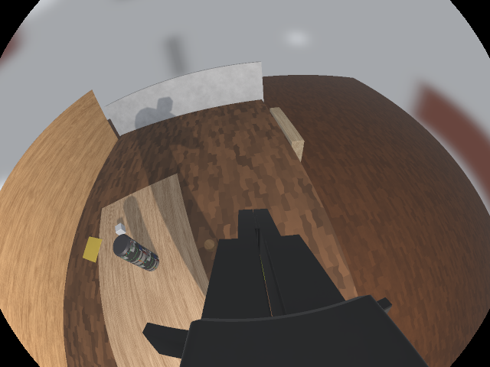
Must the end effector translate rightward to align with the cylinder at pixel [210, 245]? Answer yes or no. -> No.
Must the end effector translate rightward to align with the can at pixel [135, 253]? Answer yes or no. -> No.
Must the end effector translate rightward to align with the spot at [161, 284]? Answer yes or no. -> No.
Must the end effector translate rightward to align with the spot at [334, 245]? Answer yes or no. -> Yes.
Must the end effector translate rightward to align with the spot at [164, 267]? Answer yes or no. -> No.
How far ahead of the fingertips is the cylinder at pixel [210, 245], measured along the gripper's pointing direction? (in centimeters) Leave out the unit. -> 20.4
